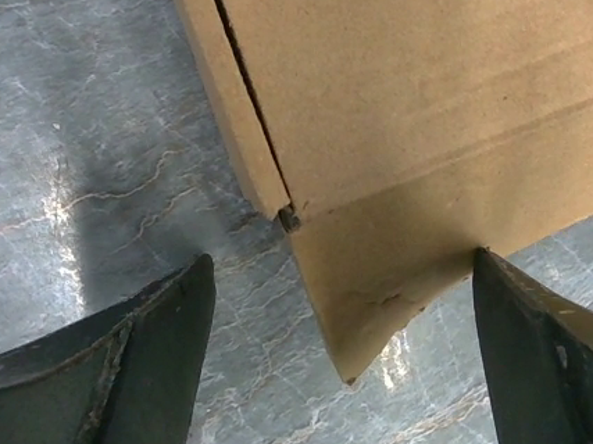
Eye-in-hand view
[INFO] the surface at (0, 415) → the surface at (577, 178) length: 12.7 cm
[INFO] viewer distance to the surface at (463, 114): 11.7 cm
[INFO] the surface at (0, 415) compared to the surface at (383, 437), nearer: The surface at (0, 415)
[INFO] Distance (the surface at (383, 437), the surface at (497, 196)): 9.2 cm
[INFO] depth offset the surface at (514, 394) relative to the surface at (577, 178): -2.0 cm
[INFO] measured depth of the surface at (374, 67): 11.0 cm
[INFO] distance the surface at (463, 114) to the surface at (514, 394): 6.1 cm
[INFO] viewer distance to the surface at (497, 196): 12.7 cm
